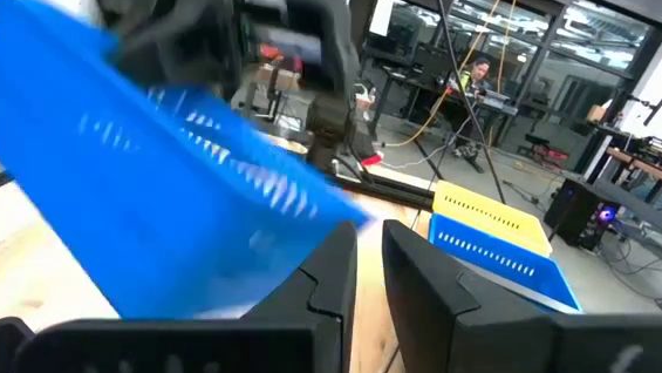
So which is further, the surface at x=379, y=214 or the surface at x=236, y=17? Answer in a sentence. For the surface at x=379, y=214 versus the surface at x=236, y=17, the deeper object is the surface at x=379, y=214.
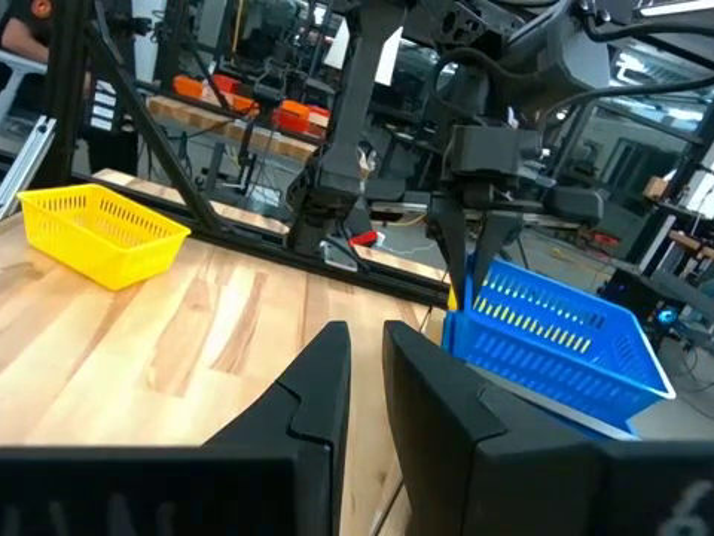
So which is further, the surface at x=670, y=280 or the surface at x=179, y=359? Answer in a sentence. For the surface at x=670, y=280 versus the surface at x=179, y=359, the deeper object is the surface at x=670, y=280.
